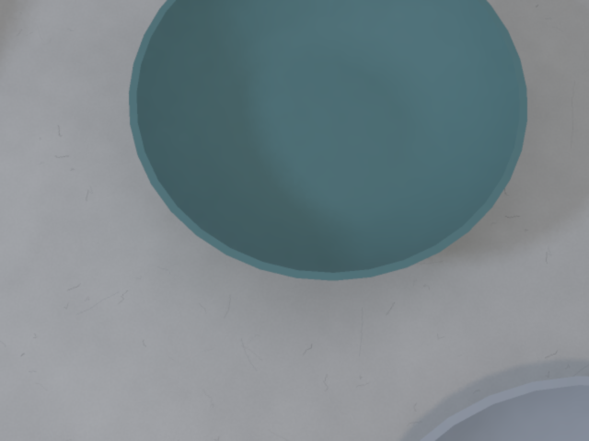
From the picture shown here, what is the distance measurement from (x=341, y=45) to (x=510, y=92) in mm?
79

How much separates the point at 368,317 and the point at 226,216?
67 mm

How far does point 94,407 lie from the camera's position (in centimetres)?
34.5

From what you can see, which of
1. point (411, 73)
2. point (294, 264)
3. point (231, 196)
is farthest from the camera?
point (411, 73)

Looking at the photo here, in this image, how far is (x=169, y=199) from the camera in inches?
13.27

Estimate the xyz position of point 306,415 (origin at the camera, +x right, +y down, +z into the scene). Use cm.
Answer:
(0.4, 7.3, 34.4)

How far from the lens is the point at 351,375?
0.350 meters

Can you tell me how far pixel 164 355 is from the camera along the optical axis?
0.353m

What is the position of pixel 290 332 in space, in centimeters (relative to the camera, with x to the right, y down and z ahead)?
(-0.2, 4.3, 35.6)

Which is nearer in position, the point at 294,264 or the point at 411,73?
the point at 294,264

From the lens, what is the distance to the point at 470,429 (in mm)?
309

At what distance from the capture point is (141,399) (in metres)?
0.347

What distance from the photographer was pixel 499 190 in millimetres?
339

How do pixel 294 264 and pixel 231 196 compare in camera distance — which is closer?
pixel 294 264

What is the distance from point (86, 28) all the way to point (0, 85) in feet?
0.147

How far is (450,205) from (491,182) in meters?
0.019

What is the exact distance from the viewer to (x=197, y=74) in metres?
0.381
